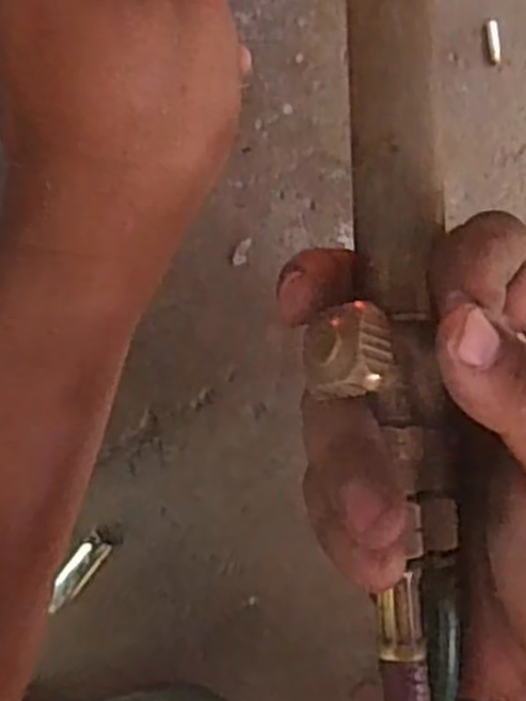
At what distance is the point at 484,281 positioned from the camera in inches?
9.00

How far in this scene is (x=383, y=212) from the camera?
0.250m

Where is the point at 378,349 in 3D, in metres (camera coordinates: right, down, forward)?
(0.032, -0.001, 0.225)

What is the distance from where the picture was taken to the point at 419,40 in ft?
0.845

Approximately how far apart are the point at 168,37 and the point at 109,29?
0.053 feet

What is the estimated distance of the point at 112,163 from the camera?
0.796 feet

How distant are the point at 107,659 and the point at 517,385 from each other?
64.2 centimetres

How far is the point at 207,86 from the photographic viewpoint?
25.0 centimetres

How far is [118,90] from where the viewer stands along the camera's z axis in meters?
0.238

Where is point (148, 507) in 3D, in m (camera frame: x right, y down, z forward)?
(-0.097, 0.135, 0.772)

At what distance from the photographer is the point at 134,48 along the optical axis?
0.775ft

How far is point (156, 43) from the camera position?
0.237 m

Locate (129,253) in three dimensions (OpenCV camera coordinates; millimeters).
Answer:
(-39, -30, 254)

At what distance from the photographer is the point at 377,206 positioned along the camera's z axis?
9.90 inches
